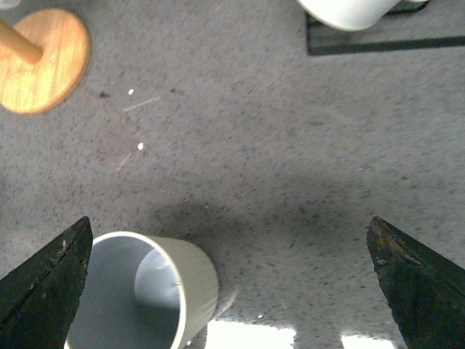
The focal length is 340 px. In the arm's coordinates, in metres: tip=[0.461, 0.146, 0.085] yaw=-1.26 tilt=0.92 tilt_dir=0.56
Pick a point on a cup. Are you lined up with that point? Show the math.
Cup: at (148, 297)
Going straight down, the gripper lands at: (276, 257)
Error right in the picture ≈ -0.105 m
Error up in the picture ≈ -0.032 m
Picture right, in the arm's axes = (cos(yaw), sin(yaw)) = (cos(-1.26), sin(-1.26)) = (0.306, -0.952)
Picture up, in the arm's axes = (-sin(yaw), cos(yaw)) = (0.952, 0.306)
Move = error right × picture right + error up × picture up = -0.105 × (0.306, -0.952) + (-0.032) × (0.952, 0.306) = (-0.063, 0.090) m
Goal = tip + move = (0.461, 0.146) + (-0.063, 0.090) = (0.398, 0.236) m
Length of the move = √((-0.063)² + 0.090²) = 0.110 m
Lined up (within 0.02 m)? 0.110 ≥ 0.02, so no
